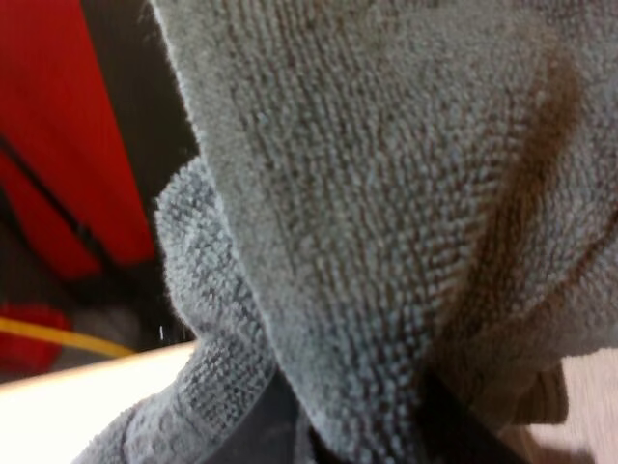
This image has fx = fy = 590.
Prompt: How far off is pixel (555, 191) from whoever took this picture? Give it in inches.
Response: about 4.4 in

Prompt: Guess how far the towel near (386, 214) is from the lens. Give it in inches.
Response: about 3.8 in

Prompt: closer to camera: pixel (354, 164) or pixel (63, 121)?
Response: pixel (354, 164)

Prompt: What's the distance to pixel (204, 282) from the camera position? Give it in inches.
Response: about 4.6 in

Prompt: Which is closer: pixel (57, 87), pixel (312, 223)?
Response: pixel (312, 223)

